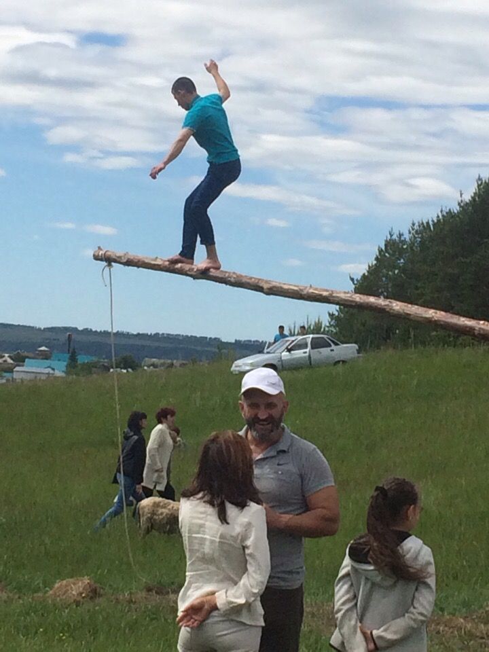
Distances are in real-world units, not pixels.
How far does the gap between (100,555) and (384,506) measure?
9.22 meters

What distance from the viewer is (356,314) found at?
7000 centimetres

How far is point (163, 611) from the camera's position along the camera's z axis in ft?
33.7

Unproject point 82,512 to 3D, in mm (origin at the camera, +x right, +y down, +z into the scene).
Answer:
(-2354, 2709, 17938)

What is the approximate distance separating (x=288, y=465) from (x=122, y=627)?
15.1ft

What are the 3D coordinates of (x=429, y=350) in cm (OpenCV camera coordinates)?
(541, 70, 3606)

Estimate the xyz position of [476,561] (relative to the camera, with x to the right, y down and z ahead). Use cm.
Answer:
(274, 278, 1457)

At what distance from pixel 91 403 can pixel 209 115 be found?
79.2ft

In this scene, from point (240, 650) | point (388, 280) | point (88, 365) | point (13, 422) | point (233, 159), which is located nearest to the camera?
point (240, 650)

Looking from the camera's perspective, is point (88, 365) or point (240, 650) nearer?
point (240, 650)

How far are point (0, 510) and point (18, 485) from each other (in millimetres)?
2681

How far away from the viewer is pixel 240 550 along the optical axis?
485 cm

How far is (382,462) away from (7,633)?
542 inches

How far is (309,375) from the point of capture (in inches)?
1284

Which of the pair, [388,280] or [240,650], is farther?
[388,280]

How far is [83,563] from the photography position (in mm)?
13672

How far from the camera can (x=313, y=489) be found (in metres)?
5.25

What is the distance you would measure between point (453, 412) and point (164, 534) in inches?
518

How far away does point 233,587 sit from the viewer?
4.84 meters

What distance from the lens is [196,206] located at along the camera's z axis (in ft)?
28.6

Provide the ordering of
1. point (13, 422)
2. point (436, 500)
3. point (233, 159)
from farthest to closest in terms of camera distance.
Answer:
point (13, 422), point (436, 500), point (233, 159)

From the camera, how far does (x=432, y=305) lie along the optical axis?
176 ft
